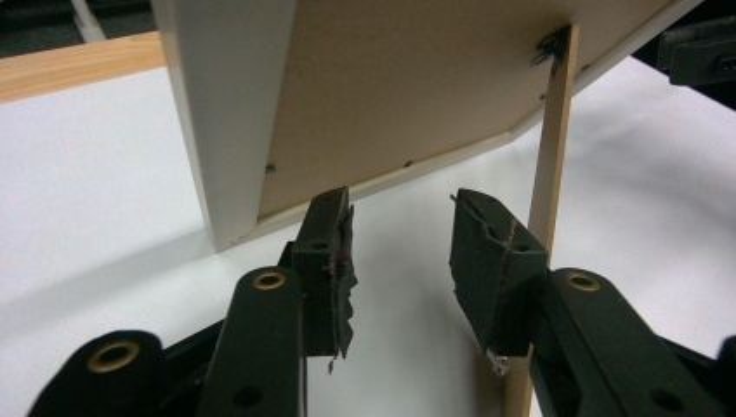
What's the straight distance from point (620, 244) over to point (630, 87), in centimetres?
It's about 24.4 centimetres.
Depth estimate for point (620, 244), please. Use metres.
Approximately 0.265 metres.
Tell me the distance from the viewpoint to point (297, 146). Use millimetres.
It's roughly 152 millimetres from the lens.
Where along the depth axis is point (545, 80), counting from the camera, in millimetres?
Around 219 millimetres.
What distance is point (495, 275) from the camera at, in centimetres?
It's 7.8 centimetres away.
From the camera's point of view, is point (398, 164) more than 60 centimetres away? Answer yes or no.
no
